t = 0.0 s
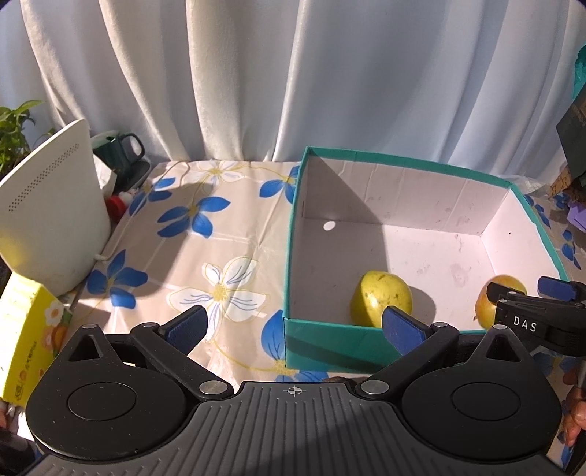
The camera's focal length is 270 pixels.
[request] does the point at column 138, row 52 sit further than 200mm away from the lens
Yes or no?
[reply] yes
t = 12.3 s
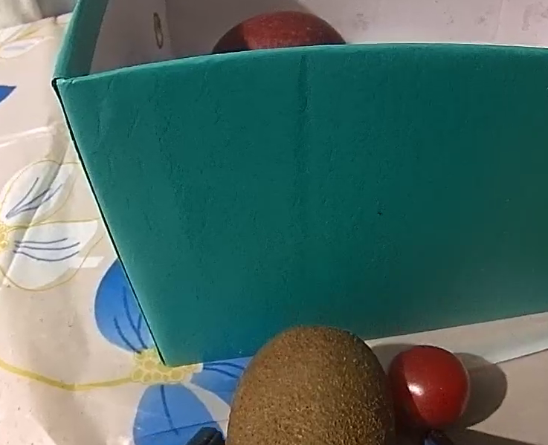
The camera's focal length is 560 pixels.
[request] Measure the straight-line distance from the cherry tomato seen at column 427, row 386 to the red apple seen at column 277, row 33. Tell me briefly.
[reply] 136mm
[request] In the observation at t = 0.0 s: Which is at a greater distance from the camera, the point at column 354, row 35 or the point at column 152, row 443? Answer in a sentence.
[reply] The point at column 354, row 35 is more distant.
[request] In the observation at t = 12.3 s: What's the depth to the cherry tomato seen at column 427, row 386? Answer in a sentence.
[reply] It's roughly 138mm from the lens.
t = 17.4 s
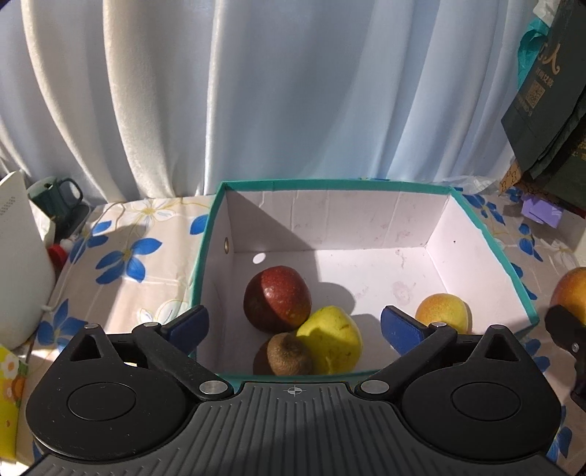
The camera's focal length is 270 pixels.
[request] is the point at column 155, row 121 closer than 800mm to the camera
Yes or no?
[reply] yes
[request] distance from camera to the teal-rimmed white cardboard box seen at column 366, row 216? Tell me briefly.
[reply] Roughly 329mm.
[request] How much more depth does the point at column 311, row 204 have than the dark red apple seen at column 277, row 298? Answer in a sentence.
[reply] The point at column 311, row 204 is 77mm farther back.
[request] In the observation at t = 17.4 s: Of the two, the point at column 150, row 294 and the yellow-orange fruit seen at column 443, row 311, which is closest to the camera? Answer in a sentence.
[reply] The yellow-orange fruit seen at column 443, row 311 is nearer the lens.
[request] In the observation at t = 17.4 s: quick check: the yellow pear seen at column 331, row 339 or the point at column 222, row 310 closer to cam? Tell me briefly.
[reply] Should be the yellow pear seen at column 331, row 339.
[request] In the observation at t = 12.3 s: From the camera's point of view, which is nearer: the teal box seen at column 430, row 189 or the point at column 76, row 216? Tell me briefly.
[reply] The teal box seen at column 430, row 189.
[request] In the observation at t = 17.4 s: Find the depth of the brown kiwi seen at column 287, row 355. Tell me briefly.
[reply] Close to 196mm.
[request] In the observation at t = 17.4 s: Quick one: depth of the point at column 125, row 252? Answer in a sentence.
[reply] The depth is 343mm.
